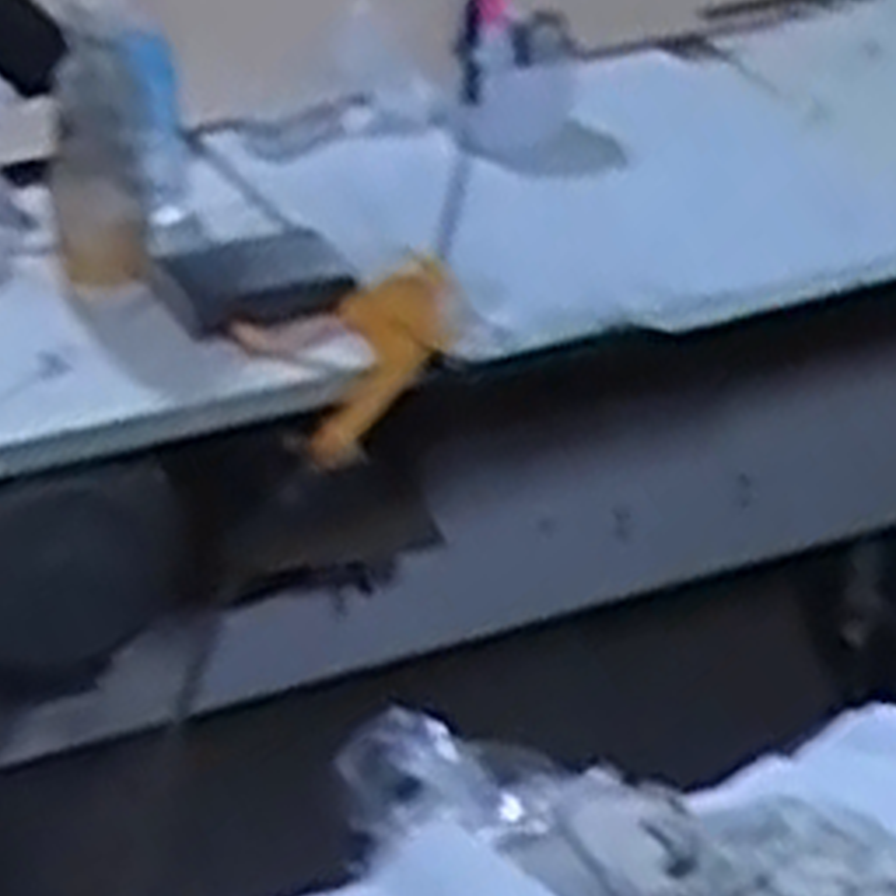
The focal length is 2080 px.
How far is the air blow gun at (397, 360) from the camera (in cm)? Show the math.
Edge pixels: (448, 272), (306, 450)
True size ≈ 12.3 cm
Apparent size = √((448 − 306)² + (450 − 272)²) = 228 px
Distance from the camera = focal length × true size ÷ apparent size = 2080 × 12.3 ÷ 228 = 112.2 cm
